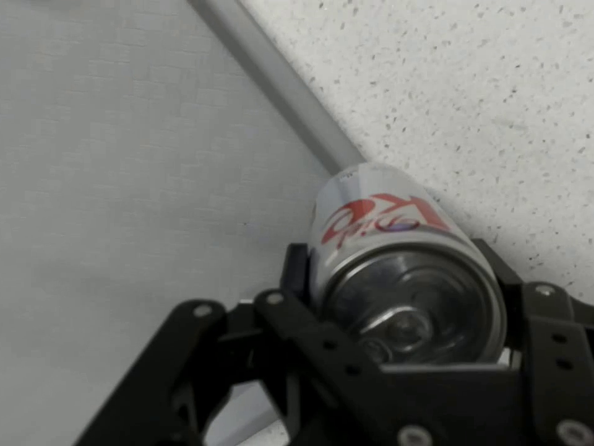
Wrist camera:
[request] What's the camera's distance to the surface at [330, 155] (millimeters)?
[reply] Its depth is about 246 mm.
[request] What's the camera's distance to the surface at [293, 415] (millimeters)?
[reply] Its depth is about 108 mm.
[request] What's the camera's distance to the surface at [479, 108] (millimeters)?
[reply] Its depth is about 236 mm.
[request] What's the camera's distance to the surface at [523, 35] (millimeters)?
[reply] Its depth is about 223 mm.
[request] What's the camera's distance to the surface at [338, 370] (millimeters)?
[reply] Its depth is about 89 mm.
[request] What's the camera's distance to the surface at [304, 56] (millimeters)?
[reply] Its depth is about 233 mm.
